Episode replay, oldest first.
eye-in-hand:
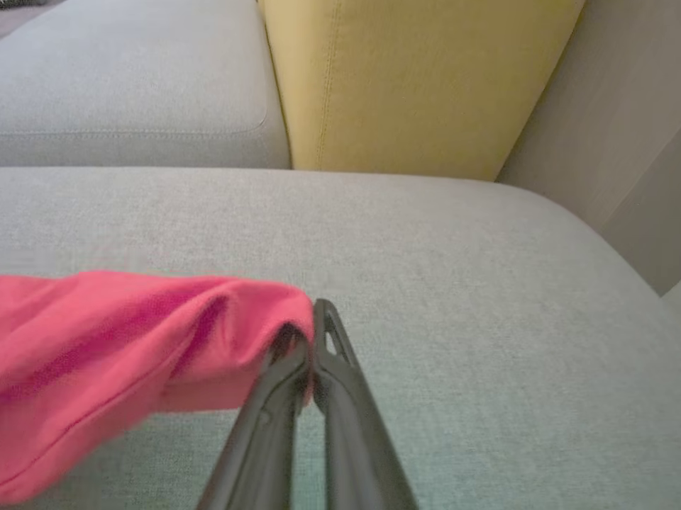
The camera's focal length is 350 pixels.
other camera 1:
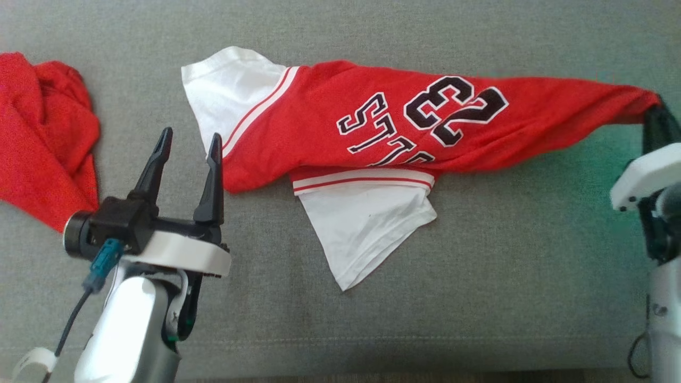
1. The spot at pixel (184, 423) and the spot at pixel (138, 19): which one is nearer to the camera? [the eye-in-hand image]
spot at pixel (184, 423)
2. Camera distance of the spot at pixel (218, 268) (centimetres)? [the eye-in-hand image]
22.6
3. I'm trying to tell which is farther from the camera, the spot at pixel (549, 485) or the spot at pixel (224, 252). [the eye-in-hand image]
spot at pixel (224, 252)
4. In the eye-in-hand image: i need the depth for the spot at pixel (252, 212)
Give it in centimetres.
28.3
